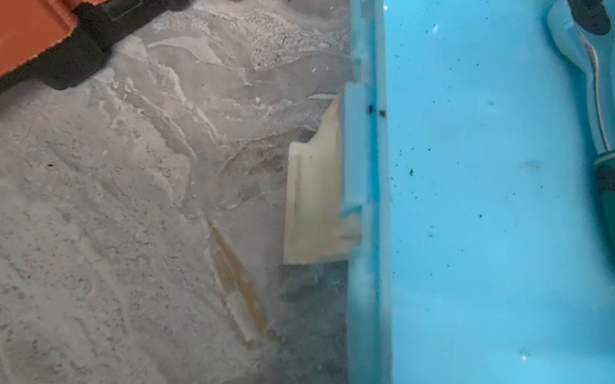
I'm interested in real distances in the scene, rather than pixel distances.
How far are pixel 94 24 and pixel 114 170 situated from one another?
0.065 m

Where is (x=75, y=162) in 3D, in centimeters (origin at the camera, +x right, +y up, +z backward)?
(-10.7, 1.3, -17.0)

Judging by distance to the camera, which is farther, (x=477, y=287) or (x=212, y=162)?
(x=212, y=162)

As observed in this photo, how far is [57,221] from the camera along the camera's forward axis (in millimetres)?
164

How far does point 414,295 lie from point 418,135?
0.071 m

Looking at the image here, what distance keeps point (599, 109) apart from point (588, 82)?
1.5 centimetres

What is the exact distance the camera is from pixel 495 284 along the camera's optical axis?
5.74 inches

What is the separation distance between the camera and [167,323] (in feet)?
0.501

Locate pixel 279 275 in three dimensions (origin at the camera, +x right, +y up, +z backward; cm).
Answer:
(-1.2, -3.5, -15.7)

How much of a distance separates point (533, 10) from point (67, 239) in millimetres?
263

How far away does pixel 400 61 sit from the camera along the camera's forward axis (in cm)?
17.9

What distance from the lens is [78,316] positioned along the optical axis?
154mm

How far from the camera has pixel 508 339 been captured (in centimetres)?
14.0

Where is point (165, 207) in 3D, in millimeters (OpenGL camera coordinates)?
(-65, -7, -165)

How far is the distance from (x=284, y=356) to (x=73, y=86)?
0.514 feet

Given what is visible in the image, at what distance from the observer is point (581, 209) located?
154 mm

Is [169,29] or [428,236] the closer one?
[428,236]

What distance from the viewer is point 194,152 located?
0.565 feet

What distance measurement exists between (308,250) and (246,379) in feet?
0.184

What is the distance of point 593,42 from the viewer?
15.9cm

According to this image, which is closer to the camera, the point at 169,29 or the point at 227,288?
the point at 227,288
